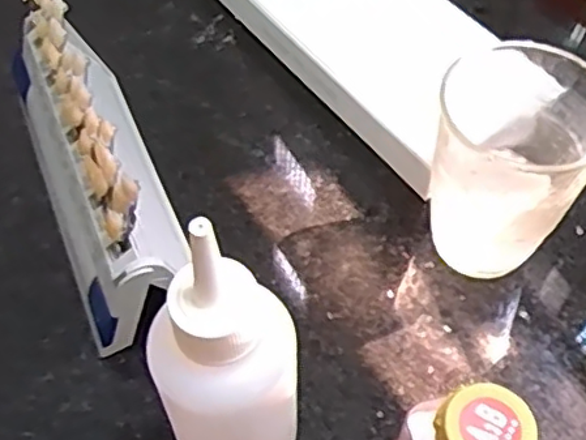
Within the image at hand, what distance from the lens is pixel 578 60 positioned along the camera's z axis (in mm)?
294

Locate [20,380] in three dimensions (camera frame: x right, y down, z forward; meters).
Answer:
(-0.116, 0.068, 0.318)

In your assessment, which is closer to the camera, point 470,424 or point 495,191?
point 470,424

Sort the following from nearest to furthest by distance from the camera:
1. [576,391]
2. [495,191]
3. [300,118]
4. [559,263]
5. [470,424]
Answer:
[470,424] → [495,191] → [576,391] → [559,263] → [300,118]

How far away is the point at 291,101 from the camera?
40.9cm

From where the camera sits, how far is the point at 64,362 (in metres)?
0.322

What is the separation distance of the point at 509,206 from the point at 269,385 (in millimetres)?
123

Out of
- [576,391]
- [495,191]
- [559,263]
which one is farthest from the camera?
[559,263]

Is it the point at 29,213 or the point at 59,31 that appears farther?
the point at 29,213

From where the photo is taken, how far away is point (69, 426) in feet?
1.007

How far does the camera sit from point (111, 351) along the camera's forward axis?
1.051 ft

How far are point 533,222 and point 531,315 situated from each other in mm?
55

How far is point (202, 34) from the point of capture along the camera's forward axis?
441mm

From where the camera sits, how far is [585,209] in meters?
0.367

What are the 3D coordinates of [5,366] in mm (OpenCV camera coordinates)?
(-124, 63, 322)

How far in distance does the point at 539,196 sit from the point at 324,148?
13.7 centimetres

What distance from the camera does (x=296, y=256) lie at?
1.152 ft

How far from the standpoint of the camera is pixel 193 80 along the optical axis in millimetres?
422

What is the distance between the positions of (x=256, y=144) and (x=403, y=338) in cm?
13.0

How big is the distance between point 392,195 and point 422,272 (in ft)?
0.150

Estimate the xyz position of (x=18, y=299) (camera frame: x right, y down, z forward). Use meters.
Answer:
(-0.125, 0.036, 0.340)

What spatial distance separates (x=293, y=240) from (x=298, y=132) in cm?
6.8

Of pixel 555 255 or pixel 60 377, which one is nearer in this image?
pixel 60 377
